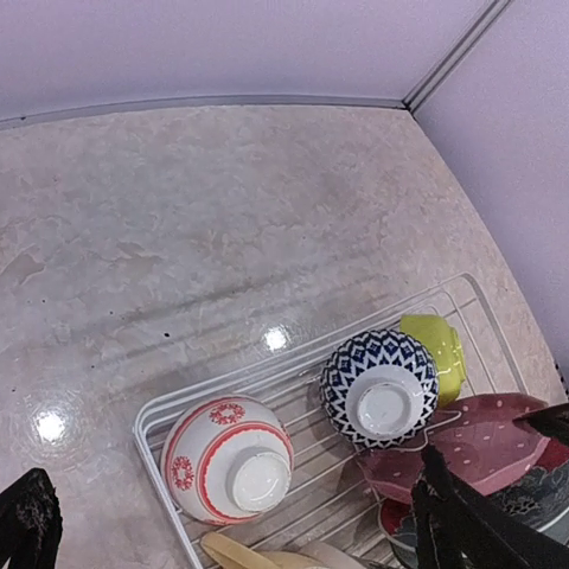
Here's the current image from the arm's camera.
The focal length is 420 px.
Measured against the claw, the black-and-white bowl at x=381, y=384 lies right.
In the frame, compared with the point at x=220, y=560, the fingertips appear higher.
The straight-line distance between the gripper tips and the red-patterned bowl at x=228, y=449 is 20 cm.
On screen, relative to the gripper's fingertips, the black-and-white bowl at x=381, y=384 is higher.
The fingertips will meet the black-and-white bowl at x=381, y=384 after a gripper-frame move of 13 cm to the right, 13 cm down and 19 cm forward.
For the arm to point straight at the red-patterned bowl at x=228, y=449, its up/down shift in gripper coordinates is 14 cm down.
